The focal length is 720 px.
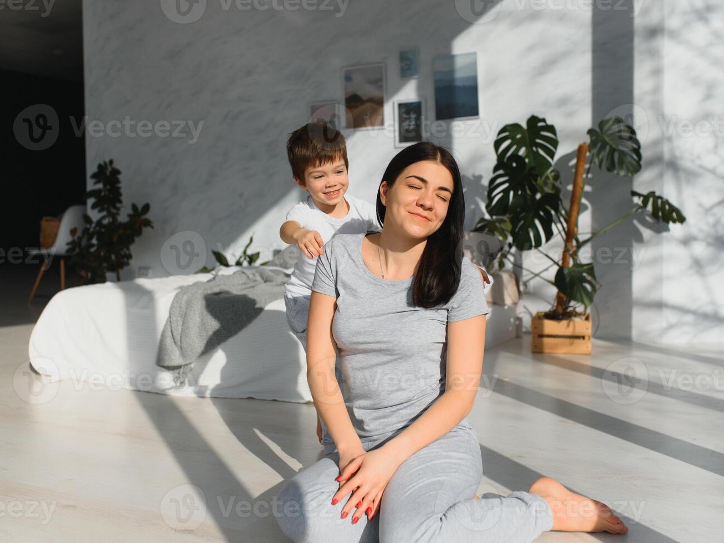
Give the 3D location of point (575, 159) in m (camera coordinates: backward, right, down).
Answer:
(-4.75, 1.41, -0.74)

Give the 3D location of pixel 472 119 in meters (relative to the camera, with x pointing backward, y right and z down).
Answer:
(-5.03, 0.77, -1.06)

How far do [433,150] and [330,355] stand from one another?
575 millimetres

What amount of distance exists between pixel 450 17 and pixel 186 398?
3.21 metres

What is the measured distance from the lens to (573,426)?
112 inches

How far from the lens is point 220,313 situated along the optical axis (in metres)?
3.40

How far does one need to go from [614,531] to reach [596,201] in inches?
125

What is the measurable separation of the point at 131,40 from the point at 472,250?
380 cm

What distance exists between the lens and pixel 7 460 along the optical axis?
252 centimetres

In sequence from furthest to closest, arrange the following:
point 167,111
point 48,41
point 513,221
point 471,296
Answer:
point 48,41 → point 167,111 → point 513,221 → point 471,296

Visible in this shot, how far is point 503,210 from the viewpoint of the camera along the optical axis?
168 inches

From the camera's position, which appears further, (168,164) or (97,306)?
(168,164)

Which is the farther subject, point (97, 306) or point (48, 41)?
point (48, 41)

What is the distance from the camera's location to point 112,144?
6548 millimetres

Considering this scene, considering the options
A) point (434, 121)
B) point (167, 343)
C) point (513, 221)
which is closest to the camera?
point (167, 343)

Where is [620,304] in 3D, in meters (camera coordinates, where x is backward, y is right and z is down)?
(-4.68, 1.68, 0.21)

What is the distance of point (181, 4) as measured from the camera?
6025 millimetres

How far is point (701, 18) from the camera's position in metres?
4.39

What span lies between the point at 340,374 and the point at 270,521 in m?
0.55

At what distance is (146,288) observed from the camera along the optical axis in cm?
381

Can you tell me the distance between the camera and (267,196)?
579 cm

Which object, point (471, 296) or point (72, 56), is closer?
point (471, 296)

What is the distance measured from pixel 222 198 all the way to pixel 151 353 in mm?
2648
